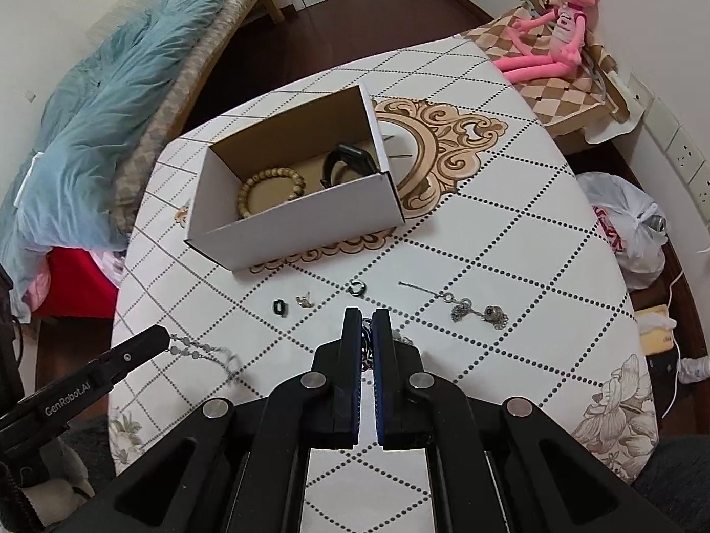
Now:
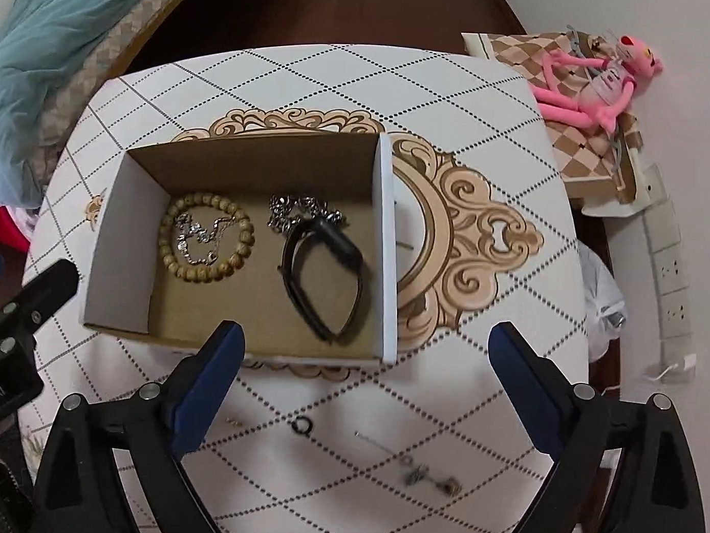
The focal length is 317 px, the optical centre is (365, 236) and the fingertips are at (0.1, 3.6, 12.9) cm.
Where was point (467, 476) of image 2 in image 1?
[507, 305]
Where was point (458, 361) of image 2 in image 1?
[466, 212]
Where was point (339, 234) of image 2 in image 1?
[353, 148]
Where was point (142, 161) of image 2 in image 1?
[219, 153]
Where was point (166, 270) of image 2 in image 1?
[245, 221]
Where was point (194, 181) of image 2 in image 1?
[256, 162]
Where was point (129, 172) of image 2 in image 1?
[212, 160]
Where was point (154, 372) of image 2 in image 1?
[238, 294]
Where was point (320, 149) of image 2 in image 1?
[330, 111]
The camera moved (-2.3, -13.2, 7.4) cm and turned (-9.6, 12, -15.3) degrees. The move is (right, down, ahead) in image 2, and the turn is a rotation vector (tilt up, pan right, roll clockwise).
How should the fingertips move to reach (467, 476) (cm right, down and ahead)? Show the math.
Match in image 1: (507, 305)
Lens distortion: too large to triangulate
Estimated depth ≈ 16.3 cm
Right of the camera ≈ 7.0 cm
Down from the camera ≈ 16.5 cm
Offset = (right, down, depth) - fingertips = (7.0, 16.5, 16.3) - (0.1, 3.6, 12.9) = (6.9, 12.9, 3.4) cm
Between the fingers? no
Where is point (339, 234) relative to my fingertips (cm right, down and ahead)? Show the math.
Match in image 1: (353, 148)
Lens distortion: small
Corrected for the turn = (353, 148) rotated by (9.6, -12, 15.3) degrees = (316, 76)
Parallax in y = 76 - 234 = -158 px
Pixels from centre = 76 - 236 = -160 px
Depth = (focal length × move down - pixels from centre × move ahead) / parallax = (317 × (-13.2) - (-160) × 7.4) / (-158) = (-4184.4 - (-1184)) / (-158) = -3000.4 / (-158) = 19.0 cm
Right of the camera = (x - centre x) × depth / focal length = (339 - 365) × 19.0 / 317 = -1.6 cm
Down from the camera = (y - centre y) × depth / focal length = (234 - 236) × 19.0 / 317 = -0.1 cm
Offset = (right, down, depth) - fingertips = (-1.6, -0.1, 19.0) - (0.1, 3.6, 12.9) = (-1.7, -3.7, 6.1) cm
Between the fingers? no
